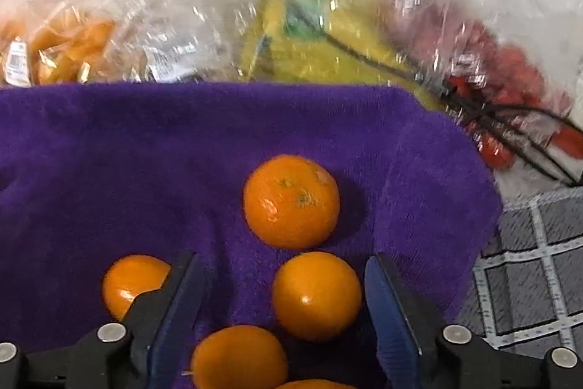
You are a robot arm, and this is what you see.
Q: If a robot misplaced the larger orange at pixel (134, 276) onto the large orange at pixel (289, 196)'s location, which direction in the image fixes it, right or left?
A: left
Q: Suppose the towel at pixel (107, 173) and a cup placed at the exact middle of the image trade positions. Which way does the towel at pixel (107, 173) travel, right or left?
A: right
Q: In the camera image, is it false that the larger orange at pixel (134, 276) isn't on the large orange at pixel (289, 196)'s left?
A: yes
